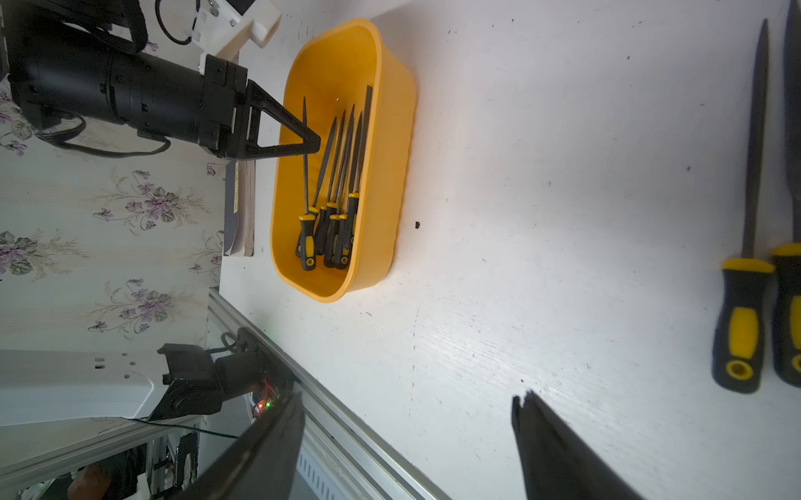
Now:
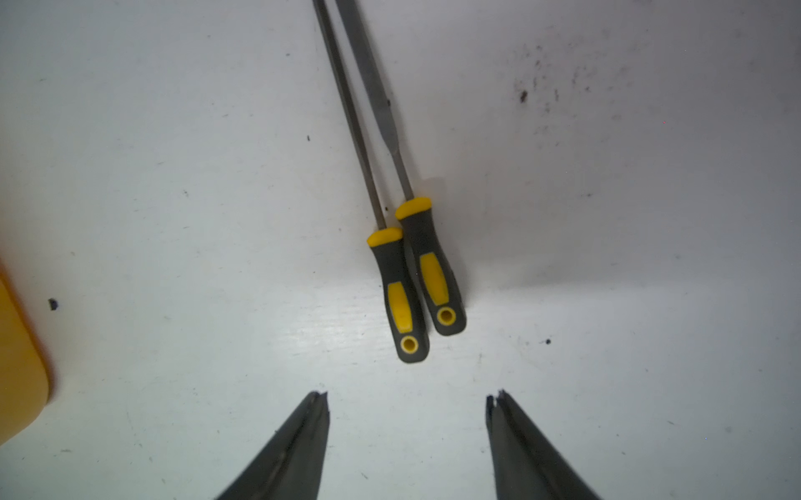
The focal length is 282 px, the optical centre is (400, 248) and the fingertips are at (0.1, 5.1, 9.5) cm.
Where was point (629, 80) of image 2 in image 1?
out of view
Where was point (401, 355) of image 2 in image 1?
[719, 376]
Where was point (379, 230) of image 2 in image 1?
[742, 258]
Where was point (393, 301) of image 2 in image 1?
[736, 323]
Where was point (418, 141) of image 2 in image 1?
out of view
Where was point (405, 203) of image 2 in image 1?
[790, 245]
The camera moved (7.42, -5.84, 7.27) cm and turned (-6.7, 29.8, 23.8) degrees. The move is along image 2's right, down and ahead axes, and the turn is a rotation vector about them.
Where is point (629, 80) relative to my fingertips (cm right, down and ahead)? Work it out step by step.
Same point in image 1: out of view, so can't triangulate
Estimated depth ≈ 10.7 cm
Right of the camera ≈ 8.7 cm
Down from the camera ≈ -6.0 cm
Offset = (right, down, depth) - fingertips = (8.7, -6.0, 10.7) - (0.1, 5.1, 9.5) = (8.6, -11.1, 1.2) cm
Between the fingers? no
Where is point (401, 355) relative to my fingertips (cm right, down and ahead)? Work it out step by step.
Same point in image 1: (719, 376)
Lens distortion: small
Corrected for the turn = (719, 376) rotated by (6.7, -29.8, -23.8) degrees = (504, 237)
Shift in y = 237 - 355 = -118 px
Pixels from centre = 237 - 248 = -11 px
Depth = (focal length · move down - pixels from centre · move ahead) / shift = (282 · (-5.84) - (-11) · 7.27) / (-118) = (-1646.88 - (-79.97)) / (-118) = -1566.91 / (-118) = 13.3 cm
Right of the camera ≈ 0.1 cm
Down from the camera ≈ 4.7 cm
Offset = (right, down, depth) - fingertips = (0.1, 4.7, 13.3) - (0.1, 5.1, 9.5) = (0.0, -0.4, 3.8) cm
Between the fingers? no
